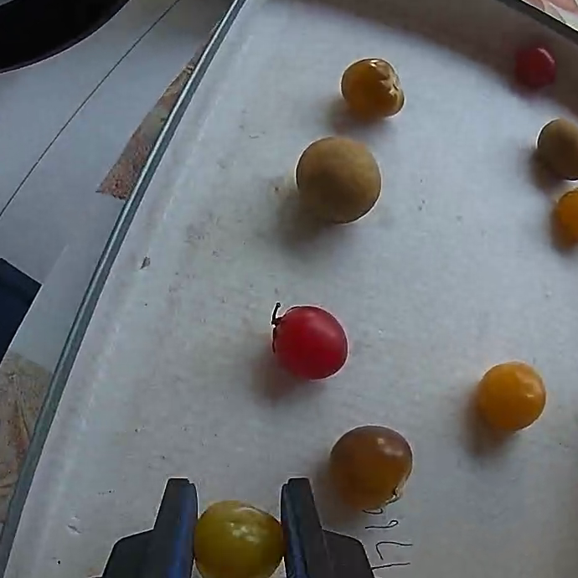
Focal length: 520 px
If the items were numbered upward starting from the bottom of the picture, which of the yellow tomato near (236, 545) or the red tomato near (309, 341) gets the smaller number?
The yellow tomato

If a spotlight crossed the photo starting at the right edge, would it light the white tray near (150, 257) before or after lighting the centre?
After

